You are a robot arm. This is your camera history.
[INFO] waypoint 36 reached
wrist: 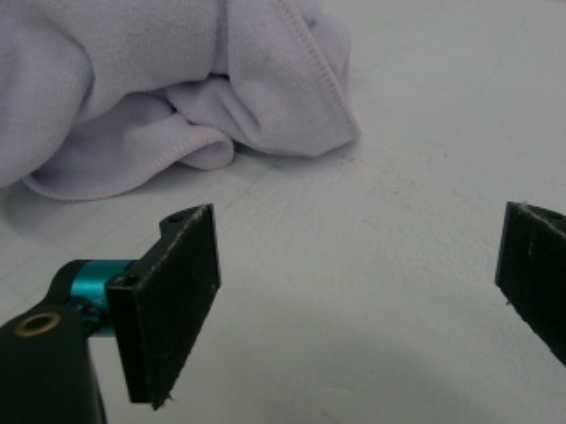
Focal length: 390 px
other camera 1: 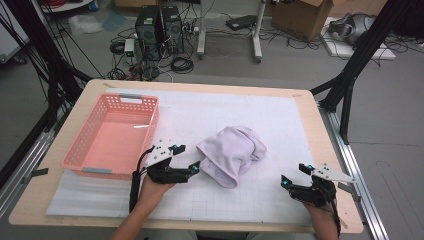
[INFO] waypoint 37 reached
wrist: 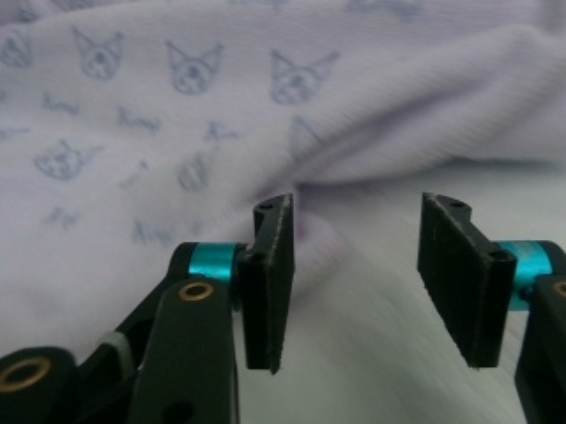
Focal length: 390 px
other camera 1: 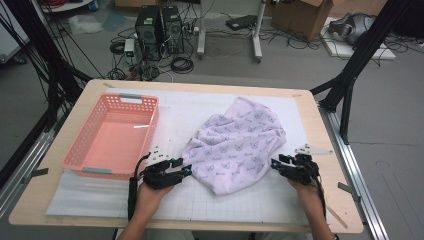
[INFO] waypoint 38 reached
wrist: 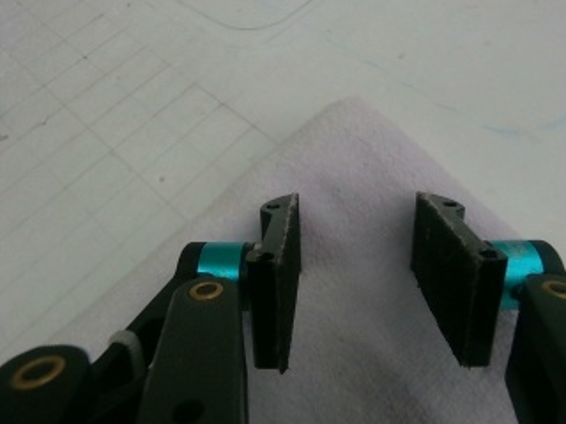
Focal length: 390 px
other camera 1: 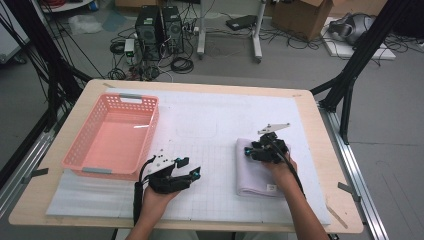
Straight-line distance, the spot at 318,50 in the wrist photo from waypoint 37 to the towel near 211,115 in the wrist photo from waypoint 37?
About 53 mm.
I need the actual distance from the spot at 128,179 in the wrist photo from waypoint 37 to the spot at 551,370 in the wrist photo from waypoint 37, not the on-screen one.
About 158 mm.
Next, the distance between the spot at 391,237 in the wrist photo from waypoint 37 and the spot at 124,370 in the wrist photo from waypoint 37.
About 96 mm.
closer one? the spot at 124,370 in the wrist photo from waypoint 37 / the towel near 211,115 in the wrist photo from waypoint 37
The spot at 124,370 in the wrist photo from waypoint 37.
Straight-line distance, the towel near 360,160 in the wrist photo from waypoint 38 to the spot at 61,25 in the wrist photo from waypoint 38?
About 179 mm.
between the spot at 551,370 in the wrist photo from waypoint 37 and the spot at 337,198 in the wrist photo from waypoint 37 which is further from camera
The spot at 337,198 in the wrist photo from waypoint 37.
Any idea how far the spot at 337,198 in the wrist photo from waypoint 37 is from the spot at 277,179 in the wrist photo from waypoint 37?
About 30 mm.
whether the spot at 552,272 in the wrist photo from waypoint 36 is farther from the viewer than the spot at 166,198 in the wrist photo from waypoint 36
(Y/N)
N.
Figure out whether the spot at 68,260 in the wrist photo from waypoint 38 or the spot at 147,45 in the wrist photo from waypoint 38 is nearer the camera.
The spot at 68,260 in the wrist photo from waypoint 38.
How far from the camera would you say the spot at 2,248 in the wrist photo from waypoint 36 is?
About 194 mm.
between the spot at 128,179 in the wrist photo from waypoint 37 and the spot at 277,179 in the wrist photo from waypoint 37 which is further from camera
The spot at 128,179 in the wrist photo from waypoint 37.
